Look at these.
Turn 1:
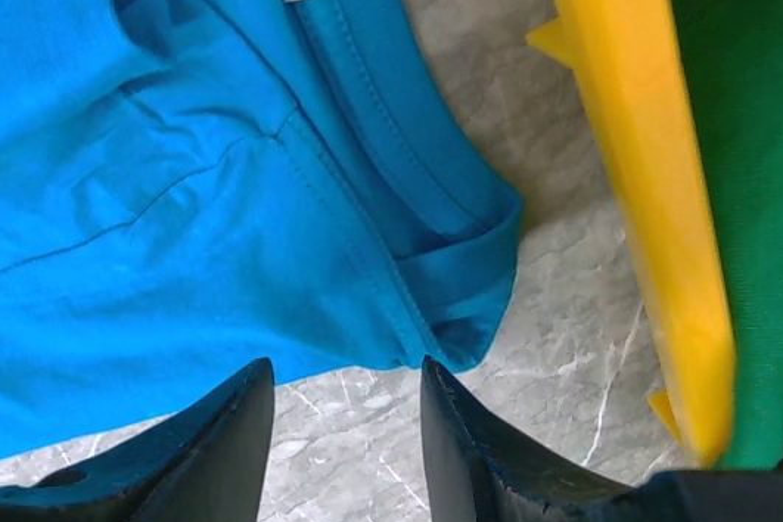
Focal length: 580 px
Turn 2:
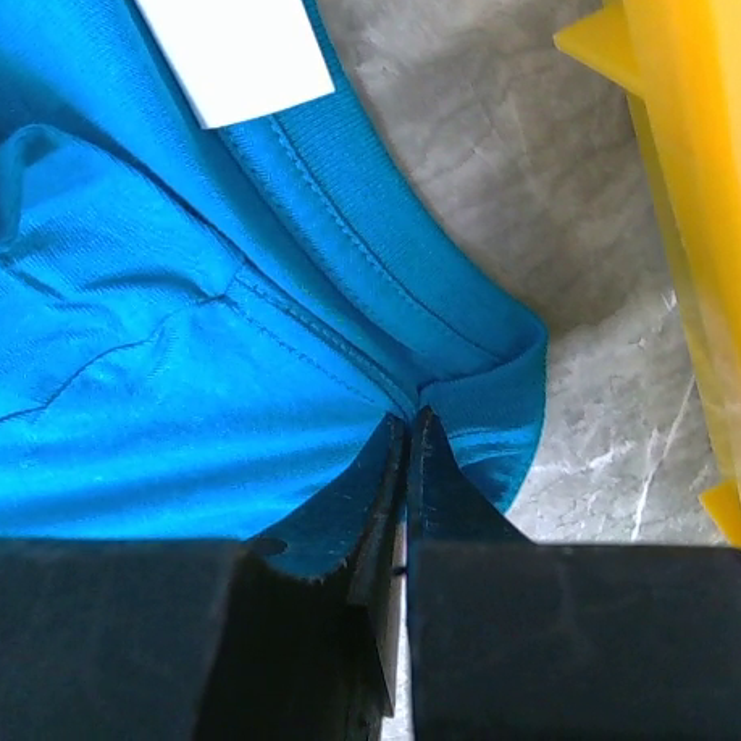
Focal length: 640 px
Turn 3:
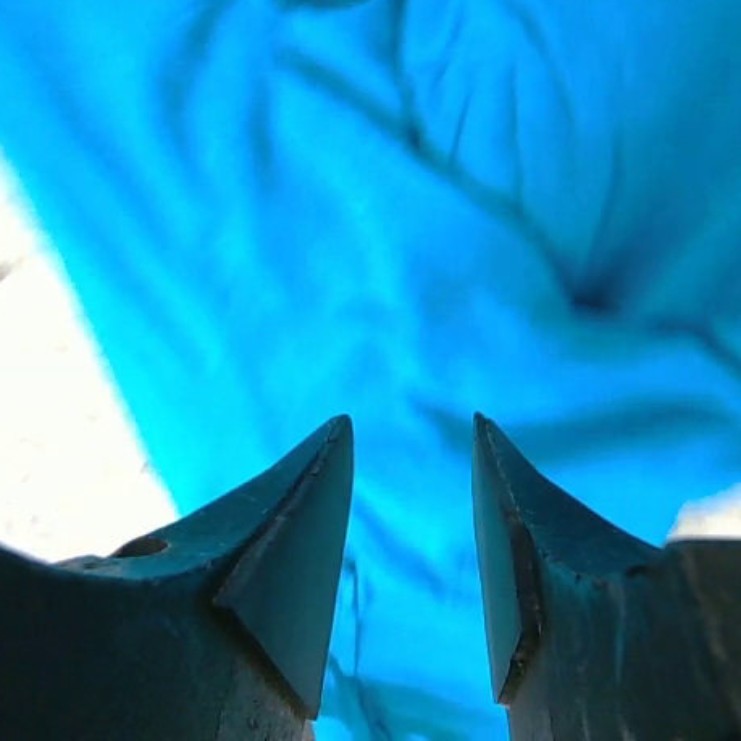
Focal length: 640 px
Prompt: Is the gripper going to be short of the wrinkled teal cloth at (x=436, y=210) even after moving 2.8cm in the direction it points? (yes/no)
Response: yes

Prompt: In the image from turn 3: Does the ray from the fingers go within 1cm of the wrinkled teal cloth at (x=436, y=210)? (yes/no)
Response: no

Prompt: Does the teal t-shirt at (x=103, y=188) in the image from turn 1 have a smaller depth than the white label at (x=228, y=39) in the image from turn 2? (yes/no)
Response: no

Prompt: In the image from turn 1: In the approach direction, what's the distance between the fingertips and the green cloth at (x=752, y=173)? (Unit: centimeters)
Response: 0.5cm

